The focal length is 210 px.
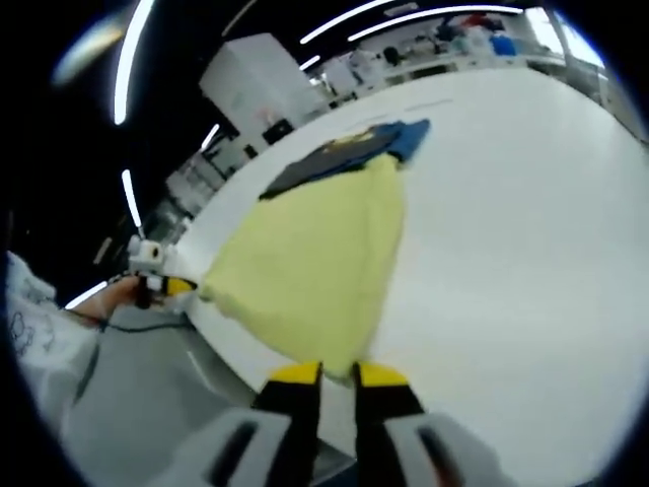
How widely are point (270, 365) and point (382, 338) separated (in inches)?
3.75

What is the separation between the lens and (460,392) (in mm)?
77

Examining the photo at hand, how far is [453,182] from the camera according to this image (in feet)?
0.546

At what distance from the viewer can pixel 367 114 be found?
515mm

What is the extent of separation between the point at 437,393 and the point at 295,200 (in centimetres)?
31.0

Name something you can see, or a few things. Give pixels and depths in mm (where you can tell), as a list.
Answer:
- yellow garment (313, 254): 207 mm
- dark blue sheet (335, 151): 373 mm
- white table (528, 204)

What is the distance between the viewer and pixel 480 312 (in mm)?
96

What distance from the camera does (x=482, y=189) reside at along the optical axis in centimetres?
14.3

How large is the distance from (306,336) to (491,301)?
0.127 meters

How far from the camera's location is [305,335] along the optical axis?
0.152 m

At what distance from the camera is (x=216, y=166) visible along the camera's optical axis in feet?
16.427

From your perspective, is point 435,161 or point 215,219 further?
point 215,219

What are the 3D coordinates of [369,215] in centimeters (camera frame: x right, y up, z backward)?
(3.3, 4.2, -19.1)

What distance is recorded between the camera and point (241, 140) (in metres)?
2.777

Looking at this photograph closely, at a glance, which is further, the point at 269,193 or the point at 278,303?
the point at 269,193

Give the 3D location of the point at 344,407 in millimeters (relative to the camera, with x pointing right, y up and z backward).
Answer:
(6, -86, -104)

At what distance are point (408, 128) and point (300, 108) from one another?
2.904 meters

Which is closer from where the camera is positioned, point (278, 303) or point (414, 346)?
point (414, 346)
